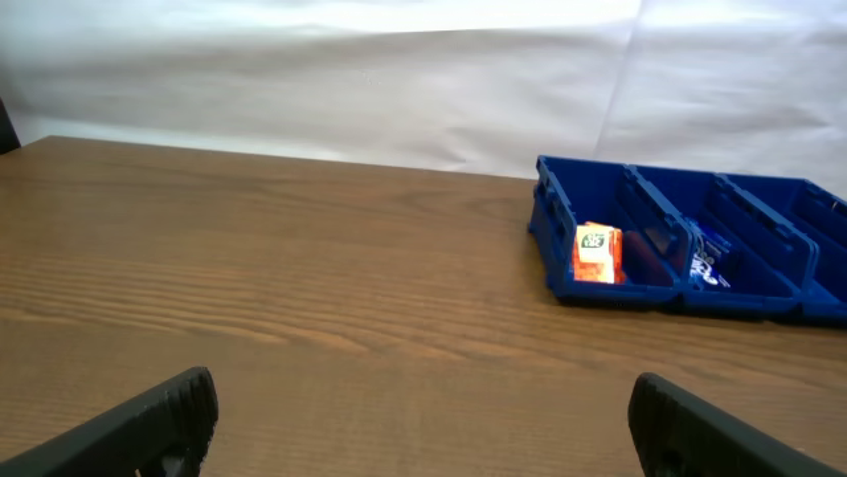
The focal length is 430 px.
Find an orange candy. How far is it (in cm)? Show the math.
Pixel: (598, 252)
Endpoints: (598, 224), (598, 281)
Size in pixels = 281 - 224 = 57 px
Real size ≈ 5.1 cm
Distance from the camera = focal length · real size / size in pixels = 430 · 5.1 / 57 = 38.5 cm
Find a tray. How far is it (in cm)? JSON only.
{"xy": [622, 294], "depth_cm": 36.0}
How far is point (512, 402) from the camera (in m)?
0.291
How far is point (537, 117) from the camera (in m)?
0.549
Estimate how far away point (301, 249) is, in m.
0.427
